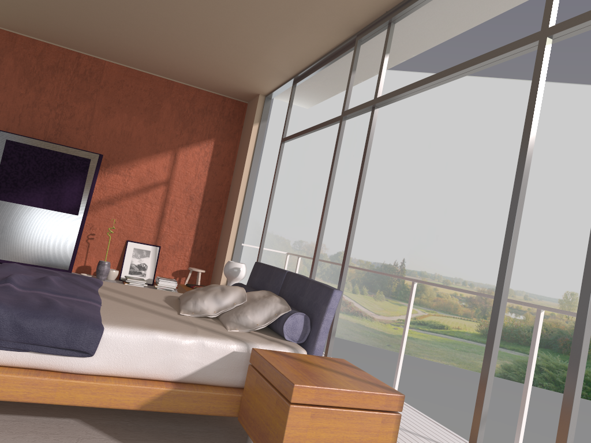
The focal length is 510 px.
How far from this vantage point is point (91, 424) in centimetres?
272

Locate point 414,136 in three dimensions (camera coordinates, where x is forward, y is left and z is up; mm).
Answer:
(23348, -5437, 3857)

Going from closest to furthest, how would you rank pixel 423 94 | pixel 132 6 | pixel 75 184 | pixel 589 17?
1. pixel 589 17
2. pixel 132 6
3. pixel 75 184
4. pixel 423 94

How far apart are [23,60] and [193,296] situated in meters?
4.82

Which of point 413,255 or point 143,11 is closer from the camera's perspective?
point 143,11

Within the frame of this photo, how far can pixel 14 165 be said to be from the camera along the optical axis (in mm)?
6157

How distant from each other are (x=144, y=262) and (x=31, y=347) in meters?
4.72

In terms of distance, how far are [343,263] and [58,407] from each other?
2.19m

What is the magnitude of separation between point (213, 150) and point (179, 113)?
69 centimetres

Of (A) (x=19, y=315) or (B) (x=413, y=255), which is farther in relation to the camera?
(B) (x=413, y=255)

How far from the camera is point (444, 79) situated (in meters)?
3.27

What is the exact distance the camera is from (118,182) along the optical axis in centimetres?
698

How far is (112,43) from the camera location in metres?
6.21

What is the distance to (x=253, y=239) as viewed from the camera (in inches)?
991

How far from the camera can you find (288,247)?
24.6 meters

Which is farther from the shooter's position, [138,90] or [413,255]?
[413,255]

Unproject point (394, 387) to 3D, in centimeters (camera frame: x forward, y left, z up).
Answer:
(432, -84, -141)

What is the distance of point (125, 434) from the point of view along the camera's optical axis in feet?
8.83

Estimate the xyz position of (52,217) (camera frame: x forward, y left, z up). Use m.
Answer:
(6.29, 2.99, 0.05)

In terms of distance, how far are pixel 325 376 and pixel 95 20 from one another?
193 inches

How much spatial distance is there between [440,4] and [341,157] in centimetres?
2047

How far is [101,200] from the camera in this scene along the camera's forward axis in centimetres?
691

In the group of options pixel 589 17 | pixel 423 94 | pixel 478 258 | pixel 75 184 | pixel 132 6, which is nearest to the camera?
pixel 589 17
